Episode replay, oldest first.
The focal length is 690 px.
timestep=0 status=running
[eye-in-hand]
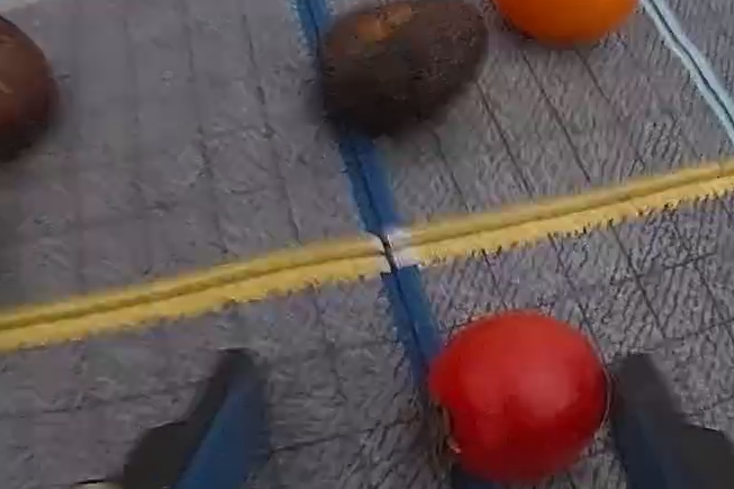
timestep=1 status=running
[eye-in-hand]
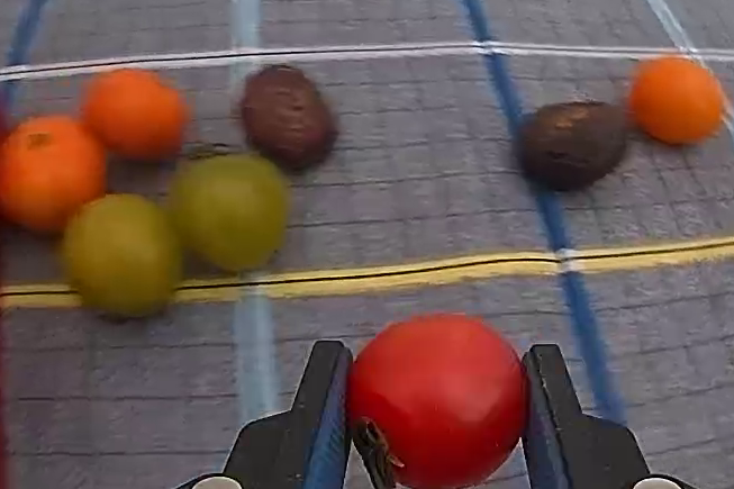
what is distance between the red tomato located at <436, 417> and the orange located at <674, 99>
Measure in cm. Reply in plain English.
Measured in 3D, the distance from the red tomato located at <436, 417> to the orange located at <674, 99> is 19.4 cm.
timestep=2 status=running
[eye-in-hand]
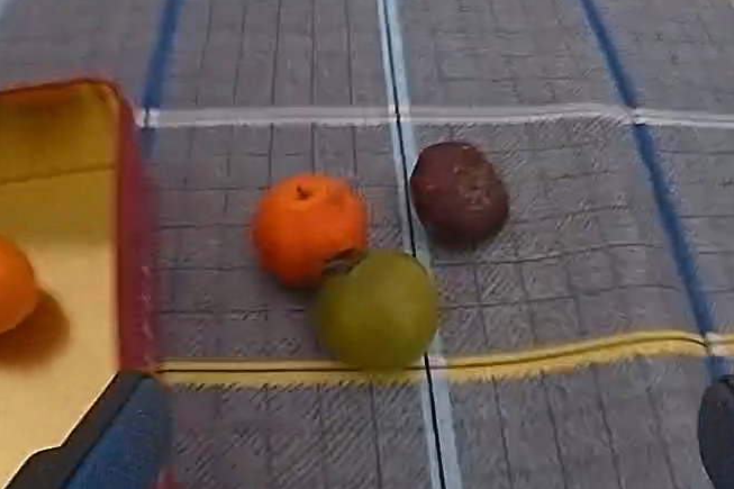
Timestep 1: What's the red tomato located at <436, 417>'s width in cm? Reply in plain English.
A grasp on the red tomato located at <436, 417> requires a jaw opening of about 2.6 cm.
